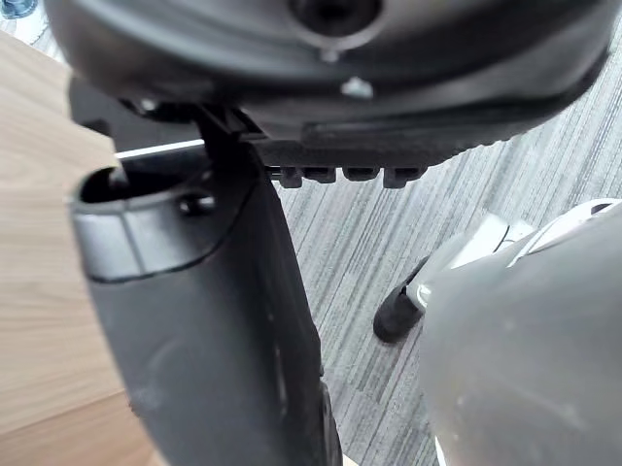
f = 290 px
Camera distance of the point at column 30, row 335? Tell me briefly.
Its depth is about 33.4 cm.
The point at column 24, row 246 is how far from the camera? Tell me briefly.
Maybe 31.2 cm.
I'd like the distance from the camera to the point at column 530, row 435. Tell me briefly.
Depth: 8.9 cm.
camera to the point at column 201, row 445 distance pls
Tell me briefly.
Estimated at 6.1 cm.
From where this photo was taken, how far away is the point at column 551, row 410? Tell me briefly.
Depth: 8.4 cm.
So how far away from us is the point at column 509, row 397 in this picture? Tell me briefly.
Estimated at 10.0 cm.
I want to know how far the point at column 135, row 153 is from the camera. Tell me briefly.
It's about 5.1 cm away.
